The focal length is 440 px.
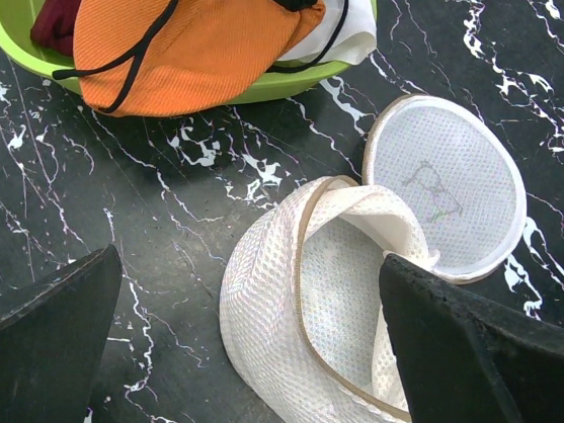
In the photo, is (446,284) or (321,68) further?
(321,68)

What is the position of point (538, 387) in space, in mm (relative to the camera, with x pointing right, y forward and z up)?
(38, 67, -26)

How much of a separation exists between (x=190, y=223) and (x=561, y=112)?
1.202 ft

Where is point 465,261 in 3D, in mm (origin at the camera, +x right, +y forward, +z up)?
(149, 367, -41)

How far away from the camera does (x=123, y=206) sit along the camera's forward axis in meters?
0.335

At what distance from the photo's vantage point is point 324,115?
1.265 feet

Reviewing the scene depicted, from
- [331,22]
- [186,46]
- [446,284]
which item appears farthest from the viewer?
[331,22]

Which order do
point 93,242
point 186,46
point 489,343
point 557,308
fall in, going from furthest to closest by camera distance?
point 557,308 > point 93,242 > point 186,46 > point 489,343

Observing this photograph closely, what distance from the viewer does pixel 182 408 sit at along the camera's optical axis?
31.2 cm

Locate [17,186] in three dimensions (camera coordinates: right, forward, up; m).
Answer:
(-0.204, 0.323, 0.019)

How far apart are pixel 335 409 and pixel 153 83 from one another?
20.9 cm

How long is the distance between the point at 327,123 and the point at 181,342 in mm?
217

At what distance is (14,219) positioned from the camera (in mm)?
318

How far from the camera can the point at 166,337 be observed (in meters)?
0.320

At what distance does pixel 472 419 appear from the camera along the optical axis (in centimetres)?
8.7

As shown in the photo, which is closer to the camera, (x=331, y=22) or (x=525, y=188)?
(x=331, y=22)

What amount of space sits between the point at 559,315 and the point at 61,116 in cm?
44.7

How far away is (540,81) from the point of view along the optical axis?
437mm

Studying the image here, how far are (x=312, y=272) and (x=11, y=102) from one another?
10.95 inches

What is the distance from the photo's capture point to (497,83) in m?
0.427

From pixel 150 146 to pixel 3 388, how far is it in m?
0.290

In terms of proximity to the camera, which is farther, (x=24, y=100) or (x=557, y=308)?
(x=557, y=308)

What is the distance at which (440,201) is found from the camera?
1.233 ft
